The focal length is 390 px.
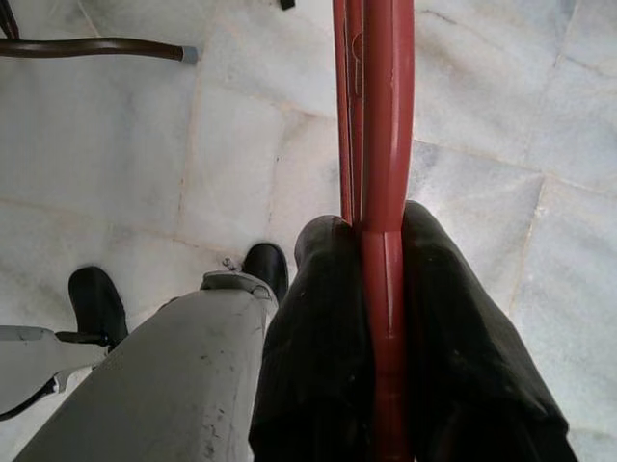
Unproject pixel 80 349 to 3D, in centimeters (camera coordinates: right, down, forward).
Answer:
(-30.0, 16.7, 50.7)

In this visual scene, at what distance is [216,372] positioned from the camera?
0.145 metres

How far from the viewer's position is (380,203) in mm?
69

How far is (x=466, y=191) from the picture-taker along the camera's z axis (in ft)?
2.070

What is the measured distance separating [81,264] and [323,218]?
2.088ft

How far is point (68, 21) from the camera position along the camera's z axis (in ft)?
1.953

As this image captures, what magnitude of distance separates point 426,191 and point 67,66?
23.30 inches

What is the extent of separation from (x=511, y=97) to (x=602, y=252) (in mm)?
300

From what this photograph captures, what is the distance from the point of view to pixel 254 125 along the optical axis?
611 millimetres

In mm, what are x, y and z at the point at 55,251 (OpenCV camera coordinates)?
(-398, 46, 607)

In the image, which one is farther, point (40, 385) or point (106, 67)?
point (106, 67)

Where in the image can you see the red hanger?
[387, 145]

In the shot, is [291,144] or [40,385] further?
[291,144]

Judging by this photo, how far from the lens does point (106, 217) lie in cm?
60.8

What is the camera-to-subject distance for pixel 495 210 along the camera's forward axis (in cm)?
63.4

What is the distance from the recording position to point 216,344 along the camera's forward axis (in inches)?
6.45

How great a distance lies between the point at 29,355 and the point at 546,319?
729 mm
